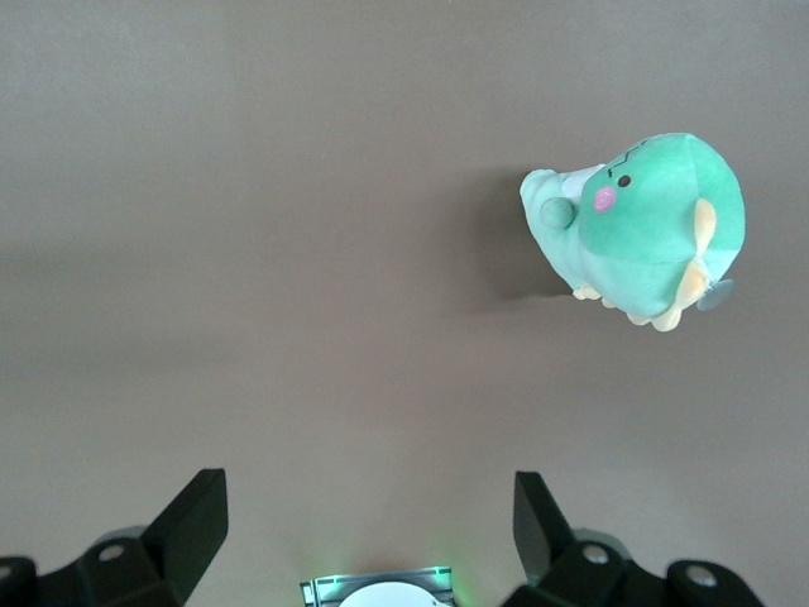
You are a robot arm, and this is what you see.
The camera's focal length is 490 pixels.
What is the separation between the fingertips and the green plush dinosaur at pixel <645, 228> in centimetres?

24.4 centimeters

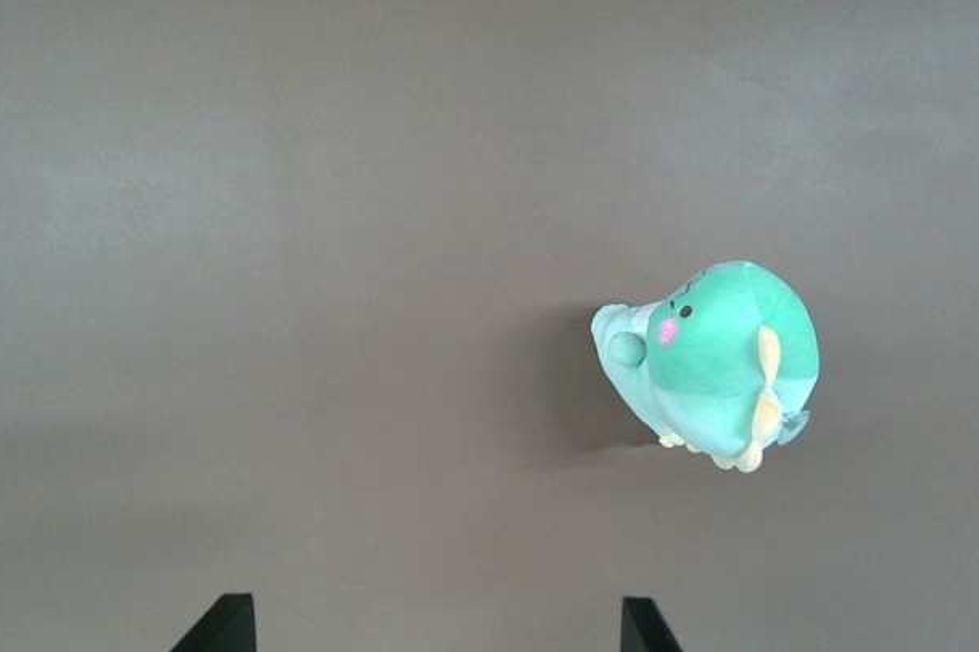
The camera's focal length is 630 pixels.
What is the separation between the fingertips and the green plush dinosaur at pixel <715, 361> in centimetres?

26.6 centimeters

